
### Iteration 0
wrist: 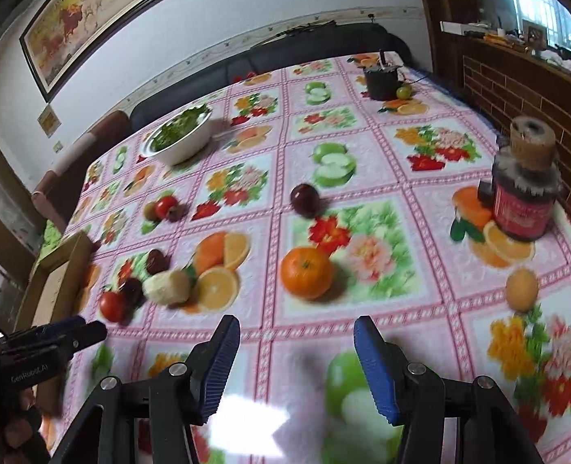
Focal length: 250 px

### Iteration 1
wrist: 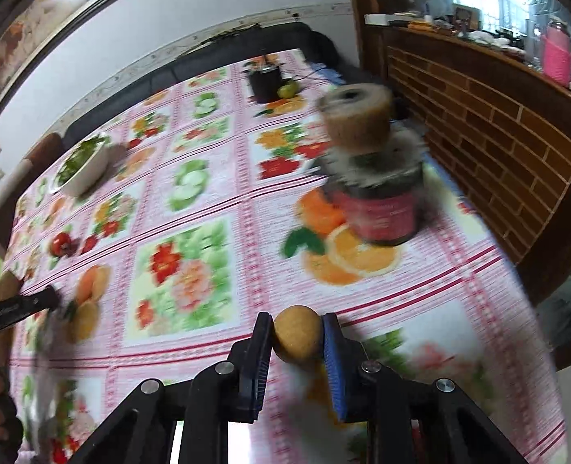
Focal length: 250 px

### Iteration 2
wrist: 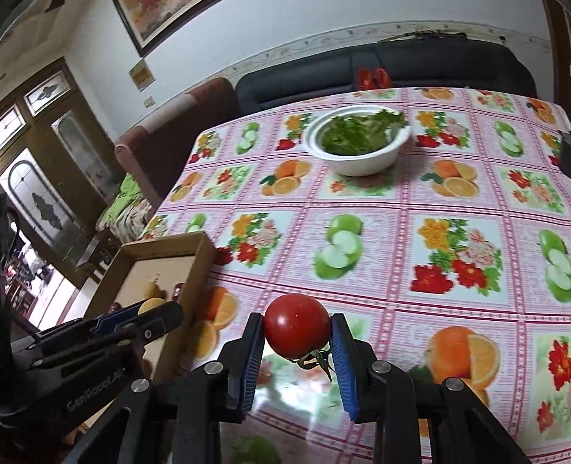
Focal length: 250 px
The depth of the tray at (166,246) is 0.337 meters.
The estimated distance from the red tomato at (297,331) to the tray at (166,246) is 0.296 meters.
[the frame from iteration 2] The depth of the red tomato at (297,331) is 0.104 meters.
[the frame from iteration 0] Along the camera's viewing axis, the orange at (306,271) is 0.151 meters out.
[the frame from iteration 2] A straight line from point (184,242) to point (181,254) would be 0.027 meters long.
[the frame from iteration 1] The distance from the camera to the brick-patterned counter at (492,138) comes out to 0.500 meters.
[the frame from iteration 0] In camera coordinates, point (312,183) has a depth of 0.253 meters.
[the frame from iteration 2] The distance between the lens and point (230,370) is 0.073 meters.
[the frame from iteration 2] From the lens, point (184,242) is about 0.323 meters away.
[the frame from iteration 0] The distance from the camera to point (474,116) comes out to 0.236 meters.
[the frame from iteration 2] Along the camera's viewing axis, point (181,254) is 0.340 meters out.
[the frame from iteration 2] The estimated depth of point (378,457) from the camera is 0.038 meters.
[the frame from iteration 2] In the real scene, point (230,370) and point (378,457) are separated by 0.054 meters, point to point.
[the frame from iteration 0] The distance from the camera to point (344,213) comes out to 0.209 meters.
